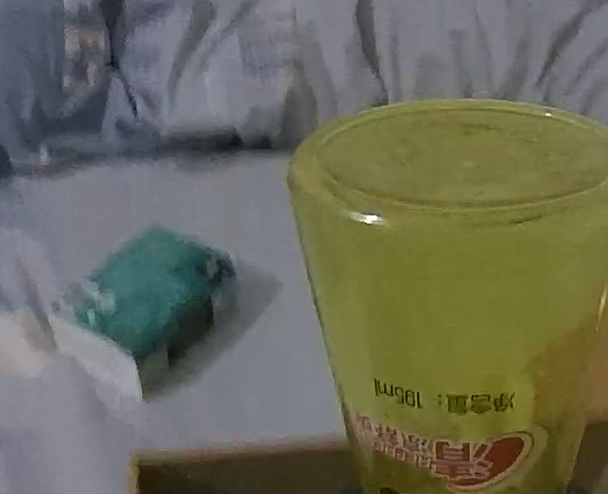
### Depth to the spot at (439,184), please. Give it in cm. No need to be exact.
8 cm

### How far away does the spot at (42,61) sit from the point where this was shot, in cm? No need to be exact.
78 cm

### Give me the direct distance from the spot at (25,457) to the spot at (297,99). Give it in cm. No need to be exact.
51 cm

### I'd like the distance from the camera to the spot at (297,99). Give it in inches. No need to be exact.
32 in

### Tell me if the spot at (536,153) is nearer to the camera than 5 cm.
no

